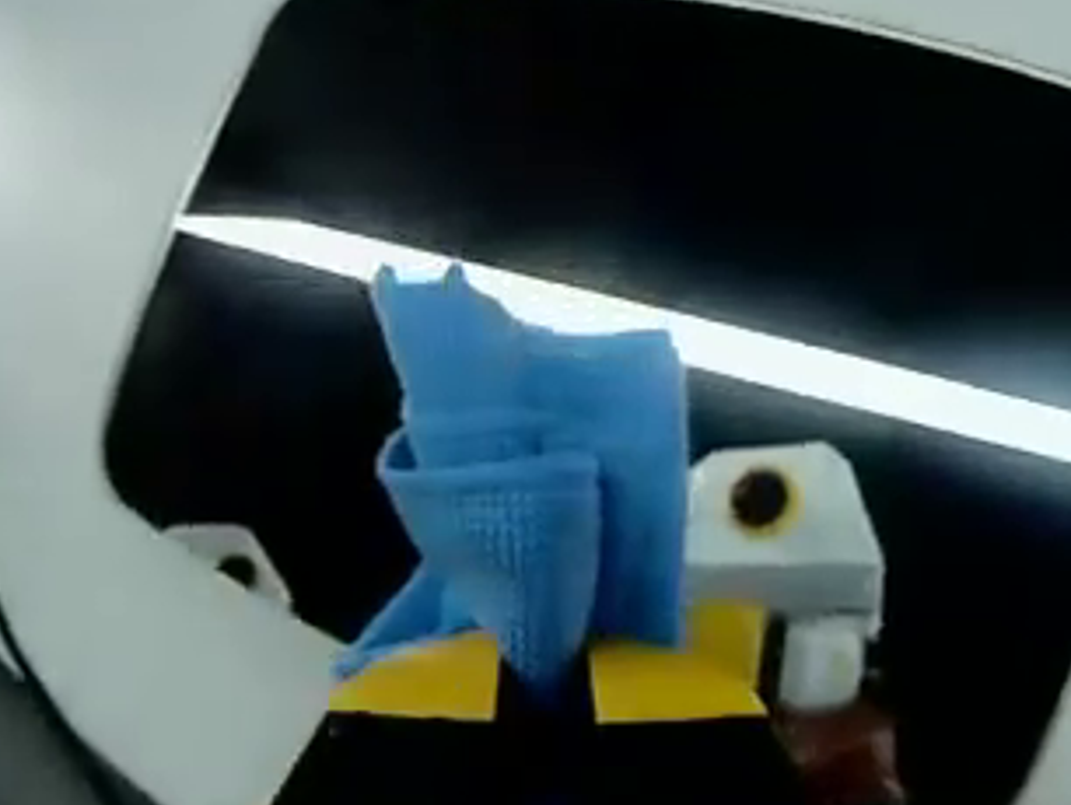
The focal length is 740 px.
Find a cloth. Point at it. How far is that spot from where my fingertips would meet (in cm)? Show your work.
Where the fingertips would meet: pixel (569, 609), depth ≈ 12.8 cm
Cloth: pixel (533, 456), depth ≈ 10.0 cm
Forward = object depth - fingertip depth = 10.0 - 12.8 = -2.8 cm
Right of the fingertips ≈ -0.8 cm
Down from the fingertips ≈ -3.5 cm
Straight-line distance = √(forward² + right² + down²) = √((-2.8)² + (-0.8)² + (-3.5)²) = 4.6 cm
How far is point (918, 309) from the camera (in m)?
0.125
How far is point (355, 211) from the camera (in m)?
0.172
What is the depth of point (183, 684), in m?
0.159
